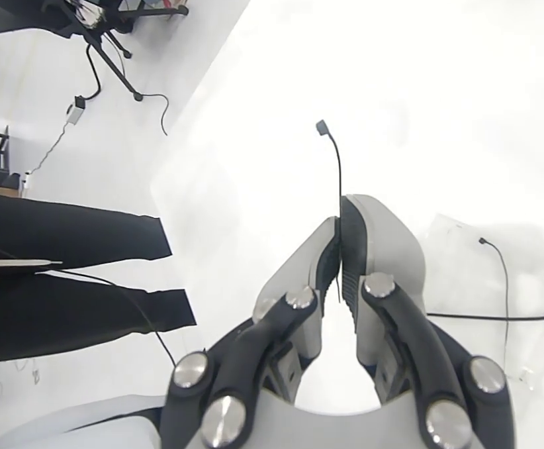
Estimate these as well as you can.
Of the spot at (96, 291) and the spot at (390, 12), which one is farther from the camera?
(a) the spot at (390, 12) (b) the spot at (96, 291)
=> b
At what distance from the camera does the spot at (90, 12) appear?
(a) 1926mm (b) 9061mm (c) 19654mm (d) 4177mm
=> a
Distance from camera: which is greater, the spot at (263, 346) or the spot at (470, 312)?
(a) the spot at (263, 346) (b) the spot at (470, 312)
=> b
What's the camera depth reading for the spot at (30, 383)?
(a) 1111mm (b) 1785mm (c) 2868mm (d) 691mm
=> c
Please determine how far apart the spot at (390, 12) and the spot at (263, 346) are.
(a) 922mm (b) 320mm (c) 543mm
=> b
